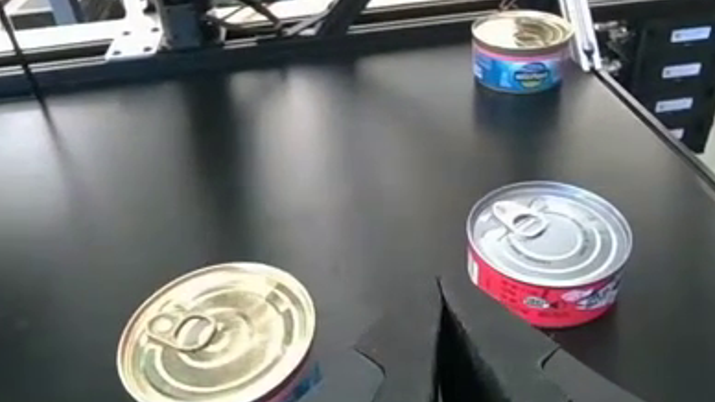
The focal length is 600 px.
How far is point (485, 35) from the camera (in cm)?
51.0
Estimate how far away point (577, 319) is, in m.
0.301
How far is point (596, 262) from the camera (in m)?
0.298
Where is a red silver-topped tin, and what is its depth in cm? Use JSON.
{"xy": [550, 248], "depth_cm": 31.1}
